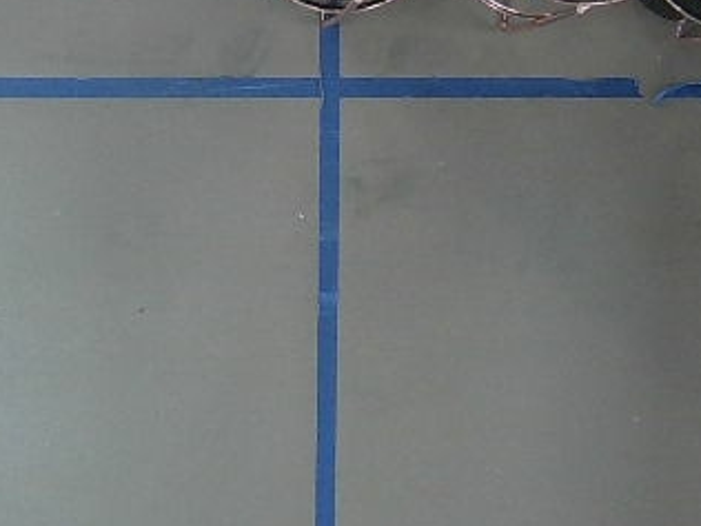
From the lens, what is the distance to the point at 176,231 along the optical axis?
0.498m

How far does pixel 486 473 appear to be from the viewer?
0.531 metres

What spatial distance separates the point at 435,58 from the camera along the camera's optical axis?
1.641 feet

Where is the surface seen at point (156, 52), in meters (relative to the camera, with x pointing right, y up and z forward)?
(-0.093, 0.102, 0.485)

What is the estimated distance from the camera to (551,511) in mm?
537

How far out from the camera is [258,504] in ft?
1.707

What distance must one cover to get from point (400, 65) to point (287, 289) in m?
0.123

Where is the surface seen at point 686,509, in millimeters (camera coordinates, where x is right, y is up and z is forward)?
(172, -126, 544)

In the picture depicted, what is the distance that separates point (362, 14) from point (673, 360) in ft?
0.769

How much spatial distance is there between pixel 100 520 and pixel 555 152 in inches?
11.47

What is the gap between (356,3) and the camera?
42.9 centimetres

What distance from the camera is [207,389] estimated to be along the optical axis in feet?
1.673

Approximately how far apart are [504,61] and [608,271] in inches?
4.64

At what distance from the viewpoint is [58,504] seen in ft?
1.673

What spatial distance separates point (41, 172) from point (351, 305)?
6.51 inches

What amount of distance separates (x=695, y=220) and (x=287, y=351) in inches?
8.45

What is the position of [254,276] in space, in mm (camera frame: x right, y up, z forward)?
(-48, -7, 505)

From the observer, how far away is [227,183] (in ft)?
1.632
